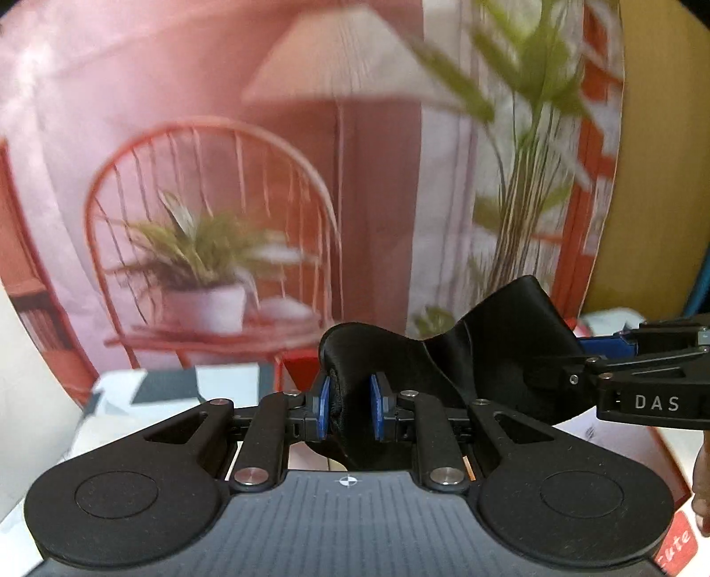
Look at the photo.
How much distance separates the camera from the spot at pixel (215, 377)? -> Roughly 423 mm from the viewpoint.
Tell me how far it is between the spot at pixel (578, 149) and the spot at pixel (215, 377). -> It's about 651 mm.
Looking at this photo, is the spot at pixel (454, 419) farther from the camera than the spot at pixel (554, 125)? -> nope
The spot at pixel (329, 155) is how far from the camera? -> Looks like 390 mm.
